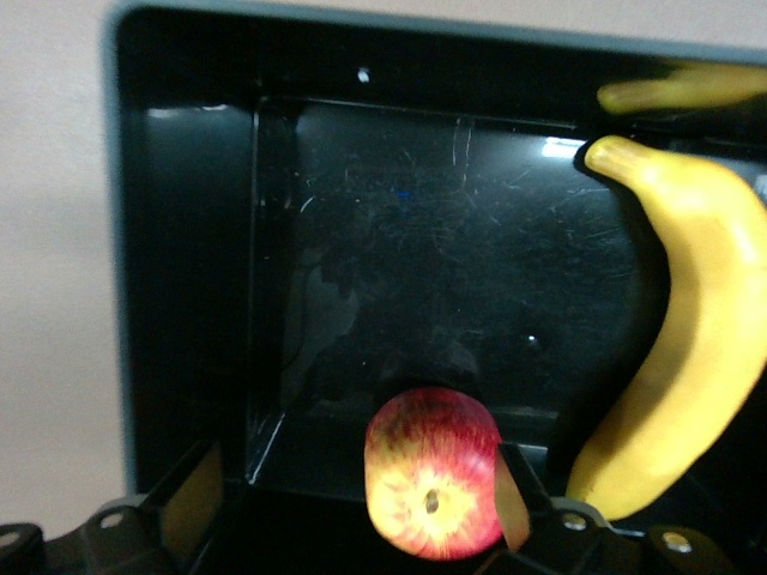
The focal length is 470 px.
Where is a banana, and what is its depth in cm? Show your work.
Pixel: (701, 368)
Endpoints: (663, 492), (681, 153)
Apparent span = sqrt((681 - 663)^2 + (492 - 153)^2) = 339 px
Real span ≈ 15.8 cm
Depth = focal length * real span / apparent span = 470 * 15.8 / 339 = 21.9 cm
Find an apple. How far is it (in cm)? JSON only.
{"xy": [433, 437], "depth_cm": 19.7}
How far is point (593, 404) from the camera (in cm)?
24.9
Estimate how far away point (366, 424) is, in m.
0.26
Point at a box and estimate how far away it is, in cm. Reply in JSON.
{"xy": [363, 215], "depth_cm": 23.2}
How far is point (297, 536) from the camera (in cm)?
24.6
